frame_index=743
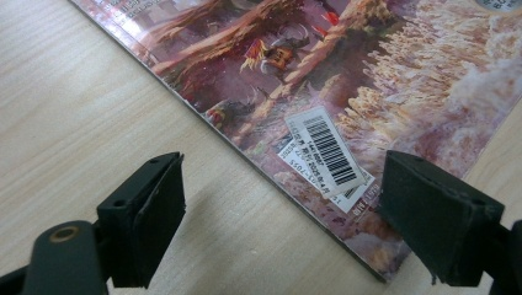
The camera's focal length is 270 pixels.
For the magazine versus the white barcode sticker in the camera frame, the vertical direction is up.
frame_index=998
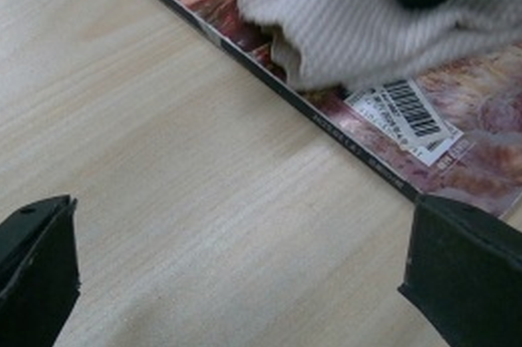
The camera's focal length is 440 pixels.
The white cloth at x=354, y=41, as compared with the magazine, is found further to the left in the image.
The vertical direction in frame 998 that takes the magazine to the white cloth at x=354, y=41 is up.
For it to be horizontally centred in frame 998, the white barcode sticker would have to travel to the left.
